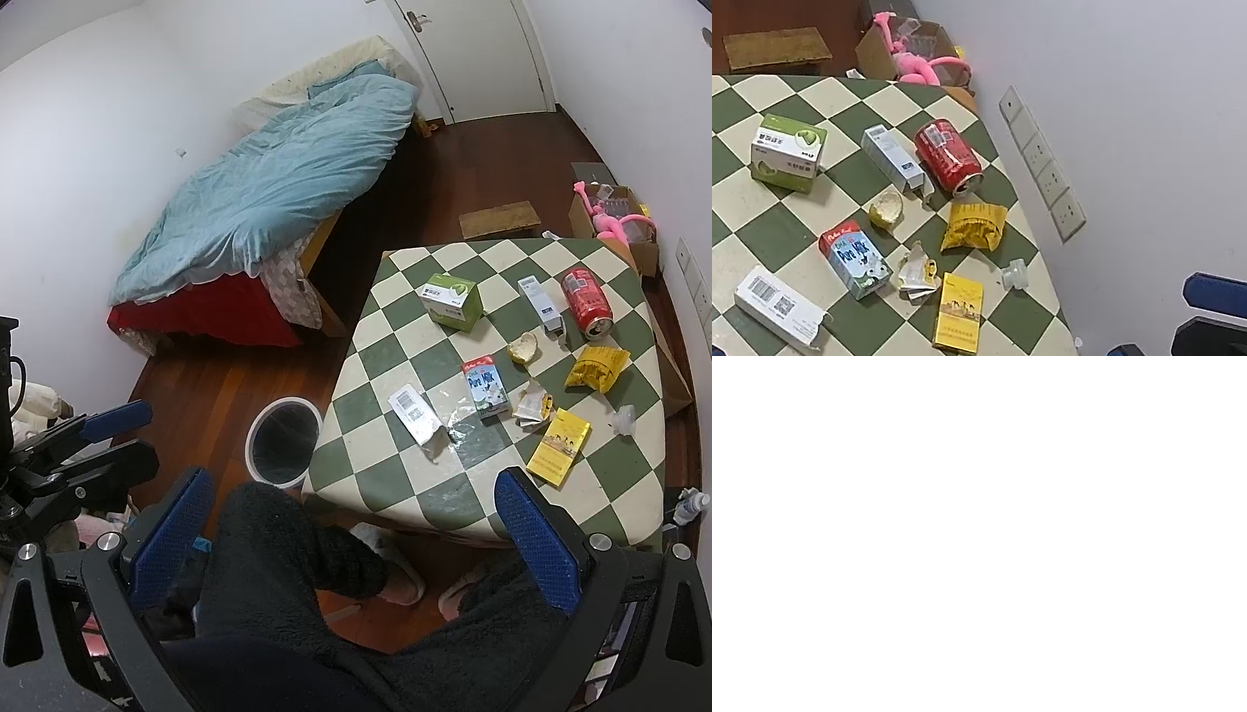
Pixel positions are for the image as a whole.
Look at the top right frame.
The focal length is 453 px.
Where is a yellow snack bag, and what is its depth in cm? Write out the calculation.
Position in the image: (972, 223)
Edges: (946, 224), (1004, 228)
Span in pixels = √((1004 − 946)² + (228 − 224)²) = 58 px
Real span ≈ 8.0 cm
Distance = focal length × real span / span in pixels = 453 × 8.0 / 58 = 62.5 cm
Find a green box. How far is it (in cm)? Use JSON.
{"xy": [787, 151], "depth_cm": 54.4}
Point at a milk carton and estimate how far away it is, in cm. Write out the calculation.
Position in the image: (855, 257)
Edges: (833, 228), (877, 290)
Span in pixels = √((877 − 833)² + (290 − 228)²) = 76 px
Real span ≈ 9.3 cm
Distance = focal length × real span / span in pixels = 453 × 9.3 / 76 = 55.4 cm
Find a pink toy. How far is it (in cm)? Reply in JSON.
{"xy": [914, 64], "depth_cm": 126.5}
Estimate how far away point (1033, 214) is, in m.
1.142
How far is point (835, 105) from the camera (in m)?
0.723
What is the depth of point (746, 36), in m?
1.111
